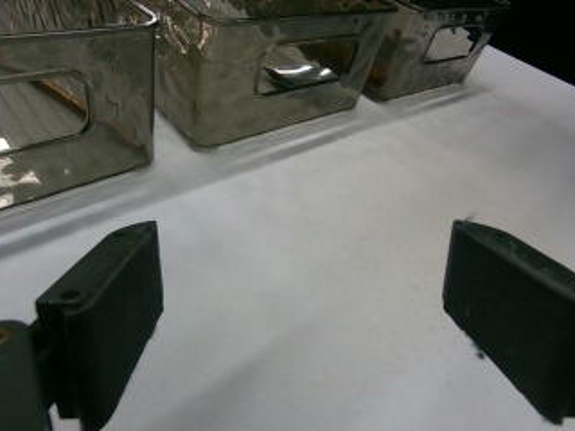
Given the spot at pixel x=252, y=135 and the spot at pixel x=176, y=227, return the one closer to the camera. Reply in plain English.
Between the spot at pixel x=252, y=135 and the spot at pixel x=176, y=227, the one more in the foreground is the spot at pixel x=176, y=227.

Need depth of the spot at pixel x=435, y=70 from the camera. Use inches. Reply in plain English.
In this image, the depth of the spot at pixel x=435, y=70 is roughly 13.9 inches.

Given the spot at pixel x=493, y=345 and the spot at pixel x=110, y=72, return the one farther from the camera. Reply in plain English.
Between the spot at pixel x=493, y=345 and the spot at pixel x=110, y=72, the more distant from the lens is the spot at pixel x=110, y=72.

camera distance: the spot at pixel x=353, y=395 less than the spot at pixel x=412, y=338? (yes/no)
Yes

